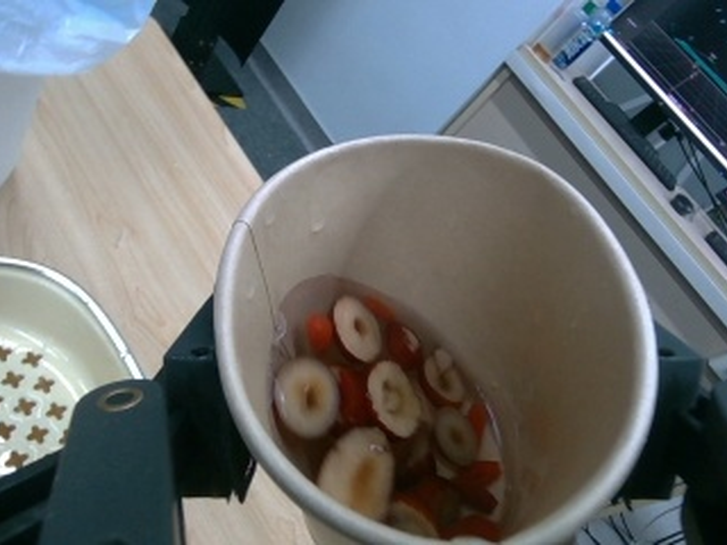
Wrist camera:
What is the direct line distance between the point at (591,196) and the paper cup at pixel (455,262)?
Options: 1948 millimeters | 1304 millimeters | 873 millimeters
=> 1304 millimeters
Check whether the paper cup at pixel (455,262) lies at a greater depth than the point at (684,39).
Options: No | Yes
=> No
Tell me: the point at (591,196) or the point at (560,205), which is nearer the camera?
Options: the point at (560,205) | the point at (591,196)
=> the point at (560,205)
What depth would a depth sensor at the camera report for the point at (189,253)?
Options: 267 millimeters | 421 millimeters | 169 millimeters
=> 421 millimeters
Camera distance of the point at (550,39)?
Options: 1311 millimeters | 3321 millimeters | 2087 millimeters
=> 1311 millimeters
